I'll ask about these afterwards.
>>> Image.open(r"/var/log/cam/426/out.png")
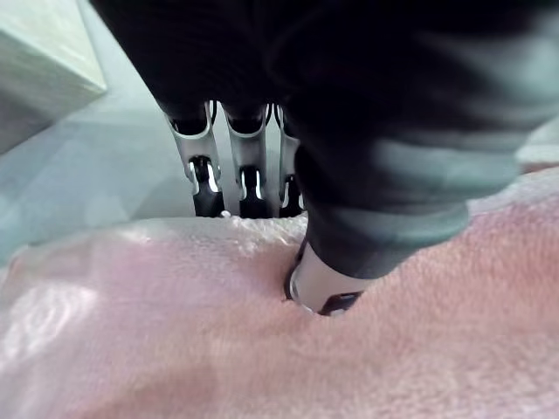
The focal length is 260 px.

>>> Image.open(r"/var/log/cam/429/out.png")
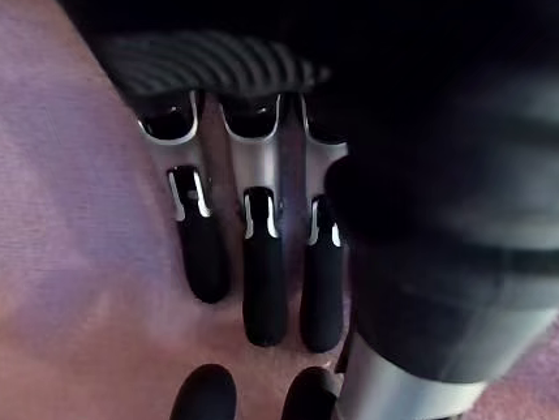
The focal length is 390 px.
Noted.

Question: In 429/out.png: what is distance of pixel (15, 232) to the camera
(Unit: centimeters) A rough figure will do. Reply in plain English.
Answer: 14 cm, roughly.

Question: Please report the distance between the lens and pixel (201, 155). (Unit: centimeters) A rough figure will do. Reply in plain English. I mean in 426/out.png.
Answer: 12 cm from the camera.

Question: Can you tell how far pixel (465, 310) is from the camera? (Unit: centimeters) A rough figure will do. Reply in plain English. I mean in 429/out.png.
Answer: Somewhere near 6 cm.

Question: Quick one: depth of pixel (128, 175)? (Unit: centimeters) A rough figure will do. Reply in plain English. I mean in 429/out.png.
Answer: Estimated at 14 cm.

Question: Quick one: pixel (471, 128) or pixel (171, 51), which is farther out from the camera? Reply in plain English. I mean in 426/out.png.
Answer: Pixel (171, 51).

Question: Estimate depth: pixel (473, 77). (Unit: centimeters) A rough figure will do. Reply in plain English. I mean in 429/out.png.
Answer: I'd say 5 cm.

